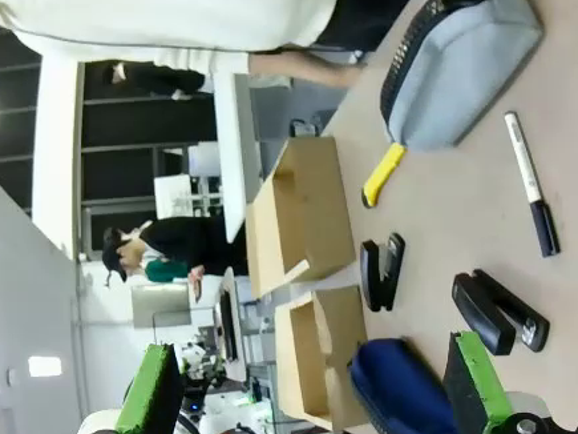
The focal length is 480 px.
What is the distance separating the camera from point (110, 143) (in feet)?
19.990

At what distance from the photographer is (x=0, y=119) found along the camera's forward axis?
549.4 centimetres

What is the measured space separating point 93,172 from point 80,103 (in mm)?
976

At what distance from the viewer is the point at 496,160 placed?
1.485ft

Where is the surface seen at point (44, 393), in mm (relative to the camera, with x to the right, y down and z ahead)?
(-2255, 1618, 3873)

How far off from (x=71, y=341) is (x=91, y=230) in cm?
147.6

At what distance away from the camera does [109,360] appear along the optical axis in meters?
5.591

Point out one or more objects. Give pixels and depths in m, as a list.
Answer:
- grey case (457, 65): 0.399 m
- staplers (500, 312): 0.402 m
- knife (384, 173): 0.684 m

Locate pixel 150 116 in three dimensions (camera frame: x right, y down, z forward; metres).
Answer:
(-1.853, -1.353, 6.245)

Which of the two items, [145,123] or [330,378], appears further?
[145,123]

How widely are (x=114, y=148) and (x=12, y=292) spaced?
2.984 metres

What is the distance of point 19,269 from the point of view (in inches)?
148.54

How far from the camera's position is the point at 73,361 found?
516.7 centimetres

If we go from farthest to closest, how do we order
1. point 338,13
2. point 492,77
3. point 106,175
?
point 106,175 → point 338,13 → point 492,77

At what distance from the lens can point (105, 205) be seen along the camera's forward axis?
5969 mm

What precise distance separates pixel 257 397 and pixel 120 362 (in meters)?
3.513

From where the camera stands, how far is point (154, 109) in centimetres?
626.6

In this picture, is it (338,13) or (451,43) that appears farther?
(338,13)
